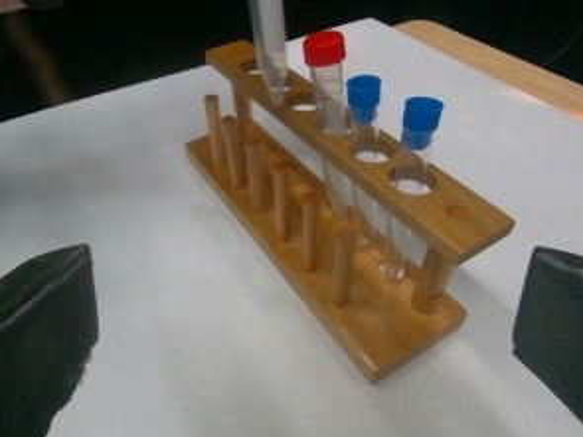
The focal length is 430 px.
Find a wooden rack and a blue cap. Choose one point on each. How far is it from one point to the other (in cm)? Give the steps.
Wooden rack: pixel (388, 319), depth ≈ 23.7 cm
Blue cap: pixel (364, 84), depth ≈ 20.3 cm
Gap in the image plane ≈ 12.0 cm
Depth gap = 23.7 − 20.3 = 3.4 cm
Total distance = √(gap in the image plane² + depth gap²) = √(12.0² + 3.4²) = 12.5 cm
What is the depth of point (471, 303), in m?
0.259
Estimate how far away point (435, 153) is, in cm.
36.1
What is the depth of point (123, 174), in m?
0.363
